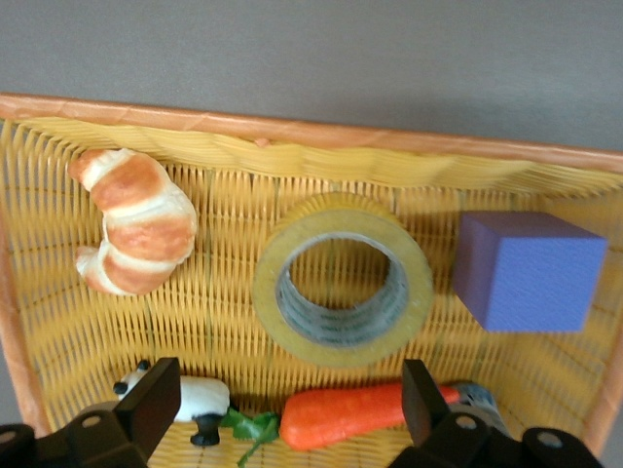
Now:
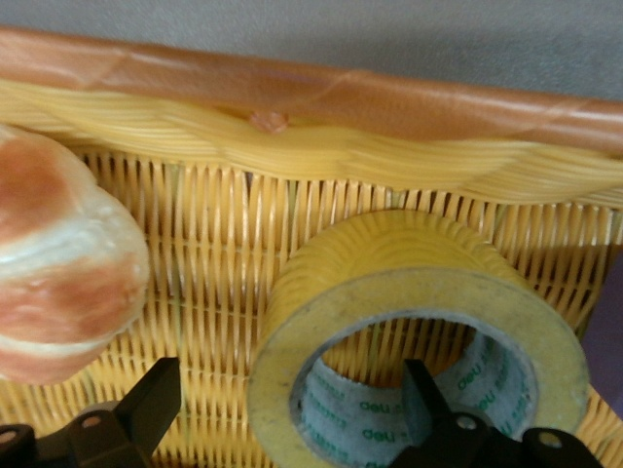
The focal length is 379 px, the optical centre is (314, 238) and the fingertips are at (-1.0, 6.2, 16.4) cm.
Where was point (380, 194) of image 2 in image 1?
[326, 184]
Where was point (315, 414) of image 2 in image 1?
[291, 310]
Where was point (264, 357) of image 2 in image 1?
[261, 263]
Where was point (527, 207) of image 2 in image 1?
[409, 189]
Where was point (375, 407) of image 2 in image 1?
[330, 317]
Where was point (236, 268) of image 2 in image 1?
[244, 231]
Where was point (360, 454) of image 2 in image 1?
[318, 333]
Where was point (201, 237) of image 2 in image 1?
[224, 212]
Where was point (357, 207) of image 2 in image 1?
[313, 192]
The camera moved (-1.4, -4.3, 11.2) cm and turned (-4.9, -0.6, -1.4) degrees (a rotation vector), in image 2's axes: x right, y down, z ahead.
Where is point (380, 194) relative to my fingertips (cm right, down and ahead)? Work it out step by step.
In image 1: (326, 184)
Lens distortion: small
Without the rotation = (326, 184) rotated by (4.9, 0.6, 1.4) degrees = (332, 151)
Disparity in x = 332 − 380 = -48 px
Pixels from centre = 332 − 314 = 18 px
Depth = (focal length × move right − pixels from centre × move ahead) / disparity = (379 × (-1.4) − 18 × 11.2) / (-48) = (-530.6 − 201.6) / (-48) = -732.2 / (-48) = 15.3 cm
Right of the camera = (x − centre x) × depth / focal length = (380 − 314) × 15.3 / 379 = 2.7 cm
Down from the camera = (y − centre y) × depth / focal length = (194 − 238) × 15.3 / 379 = -1.8 cm
Offset = (right, down, depth) − fingertips = (2.7, -1.8, 15.3) − (-1.0, 6.2, 16.4) = (3.7, -8.0, -1.1) cm
If I closed now, would that point be between the fingertips? no
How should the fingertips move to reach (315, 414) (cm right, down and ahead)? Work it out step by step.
In image 1: (291, 310)
Lens distortion: small
Without the rotation = (291, 310) rotated by (4.9, 0.6, 1.4) degrees = (294, 276)
Disparity in y = 276 − 414 = -138 px
Pixels from centre = 276 − 238 = 38 px
Depth = (focal length × move down − pixels from centre × move ahead) / disparity = (379 × (-4.3) − 38 × 11.2) / (-138) = (-1629.7 − 425.6) / (-138) = -2055.3 / (-138) = 14.9 cm
Right of the camera = (x − centre x) × depth / focal length = (315 − 314) × 14.9 / 379 = 0.0 cm
Down from the camera = (y − centre y) × depth / focal length = (414 − 238) × 14.9 / 379 = 6.9 cm
Offset = (right, down, depth) − fingertips = (0.0, 6.9, 14.9) − (-1.0, 6.2, 16.4) = (1.0, 0.7, -1.5) cm
If I closed now, would that point be between the fingertips? yes
